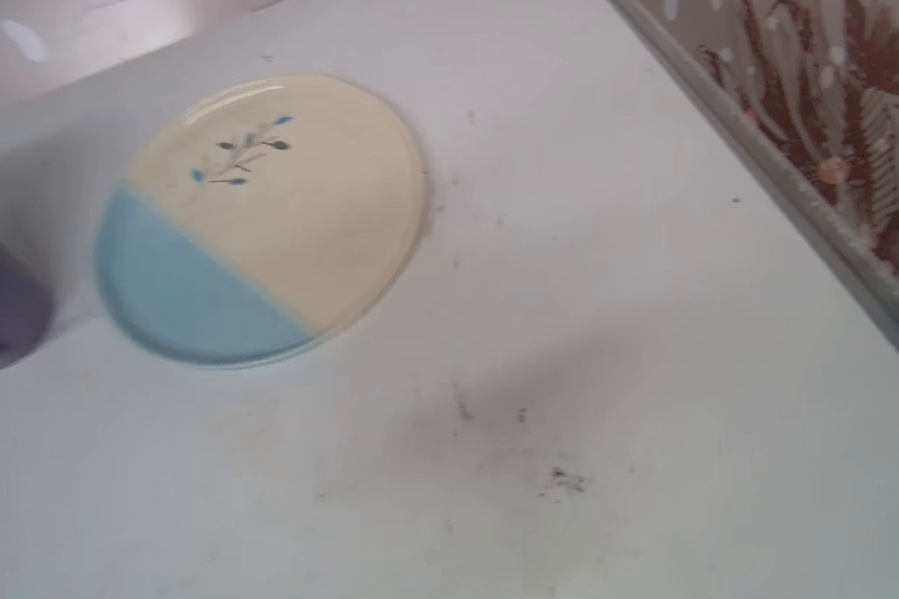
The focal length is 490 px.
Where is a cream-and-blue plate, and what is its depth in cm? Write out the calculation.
Location: (263, 214)
Opposite edges: (124, 329), (398, 117)
Size in pixels = √((398 - 124)² + (329 - 117)²) = 346 px
True size ≈ 21.4 cm
Distance from the camera = focal length · true size / size in pixels = 490 · 21.4 / 346 = 30.3 cm
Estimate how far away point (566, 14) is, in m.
0.372
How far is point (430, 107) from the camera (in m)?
0.345
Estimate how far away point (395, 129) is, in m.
0.333
